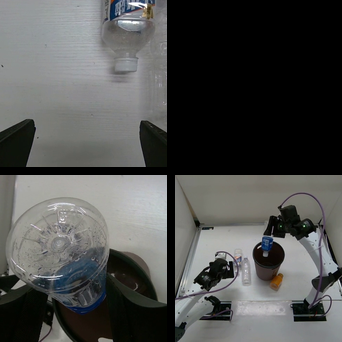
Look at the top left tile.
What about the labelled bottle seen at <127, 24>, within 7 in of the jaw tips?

Yep.

